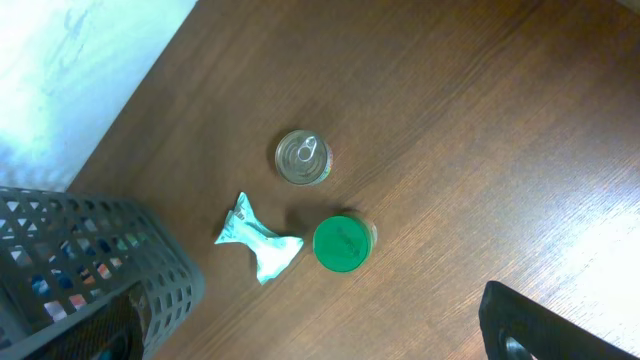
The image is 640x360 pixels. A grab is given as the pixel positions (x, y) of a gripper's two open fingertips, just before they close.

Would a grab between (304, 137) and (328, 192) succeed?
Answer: No

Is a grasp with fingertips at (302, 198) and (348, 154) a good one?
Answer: No

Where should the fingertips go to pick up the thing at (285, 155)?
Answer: [[300, 189], [314, 128]]

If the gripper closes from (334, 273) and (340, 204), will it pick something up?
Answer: Yes

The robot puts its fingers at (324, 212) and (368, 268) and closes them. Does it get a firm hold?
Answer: Yes

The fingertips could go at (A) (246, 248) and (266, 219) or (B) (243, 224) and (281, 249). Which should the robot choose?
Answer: A

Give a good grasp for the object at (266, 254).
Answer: [[249, 255], [275, 217]]

